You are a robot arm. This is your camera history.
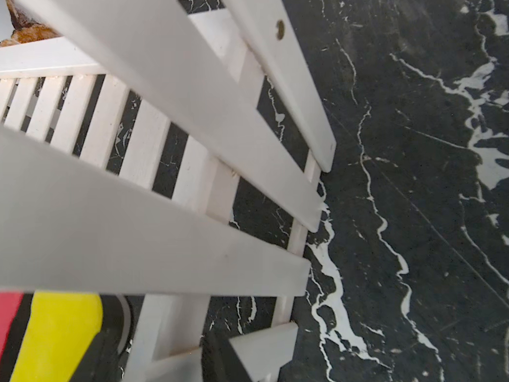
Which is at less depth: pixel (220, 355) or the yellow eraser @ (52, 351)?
Pixel (220, 355).

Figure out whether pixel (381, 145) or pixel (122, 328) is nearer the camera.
Pixel (122, 328).

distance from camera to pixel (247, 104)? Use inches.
Roughly 4.4 inches.

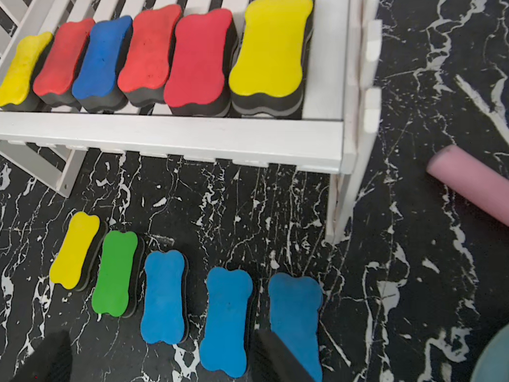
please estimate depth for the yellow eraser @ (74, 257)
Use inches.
Roughly 11.9 inches.

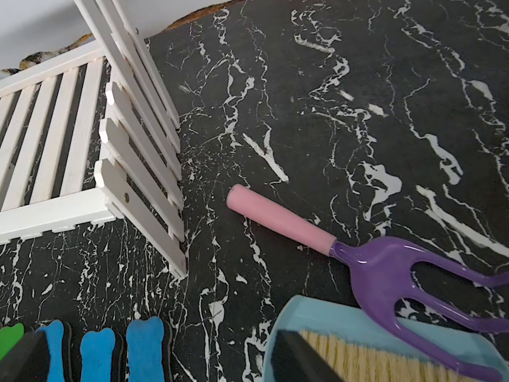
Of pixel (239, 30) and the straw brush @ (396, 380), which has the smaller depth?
The straw brush @ (396, 380).

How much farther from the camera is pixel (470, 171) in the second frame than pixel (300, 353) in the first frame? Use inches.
2.3 inches.

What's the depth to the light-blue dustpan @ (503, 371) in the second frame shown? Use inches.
Roughly 10.2 inches.

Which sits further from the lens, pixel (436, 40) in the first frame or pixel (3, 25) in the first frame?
Pixel (3, 25) in the first frame.

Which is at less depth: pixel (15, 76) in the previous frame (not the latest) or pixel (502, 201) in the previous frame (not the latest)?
Pixel (15, 76) in the previous frame (not the latest).

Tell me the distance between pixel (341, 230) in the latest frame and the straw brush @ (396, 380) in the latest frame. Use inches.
Roughly 4.3 inches.

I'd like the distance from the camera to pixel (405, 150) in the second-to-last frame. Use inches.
Roughly 12.7 inches.

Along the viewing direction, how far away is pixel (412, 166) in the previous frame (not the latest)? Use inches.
Roughly 12.5 inches.

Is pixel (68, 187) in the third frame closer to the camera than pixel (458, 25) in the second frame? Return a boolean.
True

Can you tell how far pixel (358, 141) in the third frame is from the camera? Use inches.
Roughly 14.7 inches.

